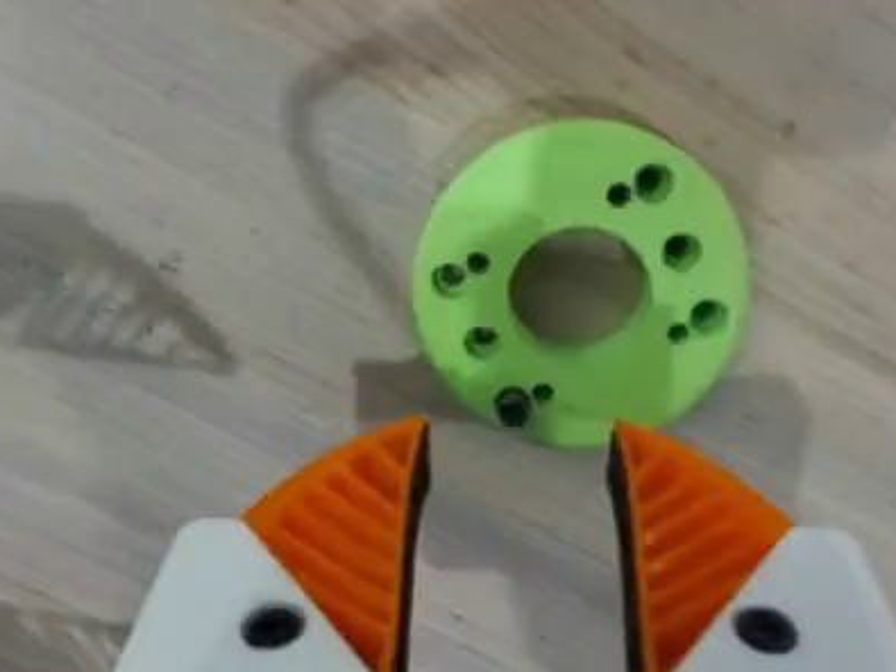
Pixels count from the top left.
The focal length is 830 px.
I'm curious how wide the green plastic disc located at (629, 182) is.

I'd say 9 cm.

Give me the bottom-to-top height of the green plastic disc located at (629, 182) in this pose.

Its top is 2 cm up.

